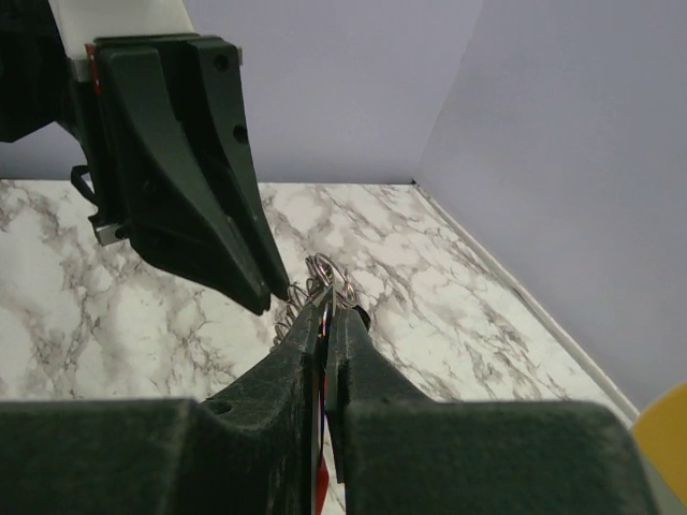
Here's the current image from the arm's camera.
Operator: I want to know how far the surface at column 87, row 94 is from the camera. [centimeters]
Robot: That's 19.8cm.
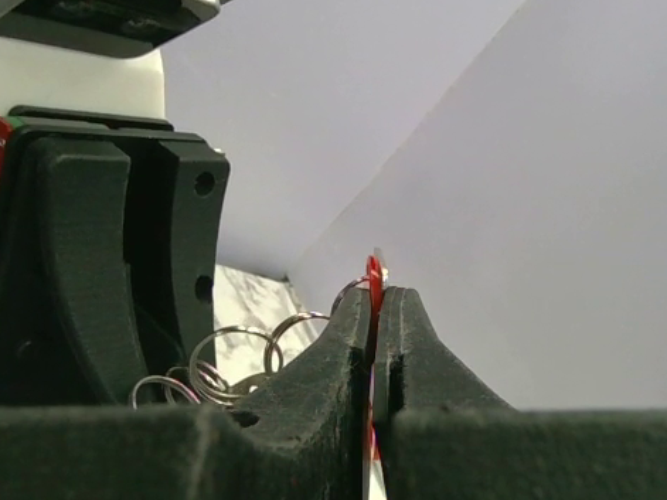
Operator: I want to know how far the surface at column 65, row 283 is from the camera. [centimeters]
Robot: That's 15.9cm.
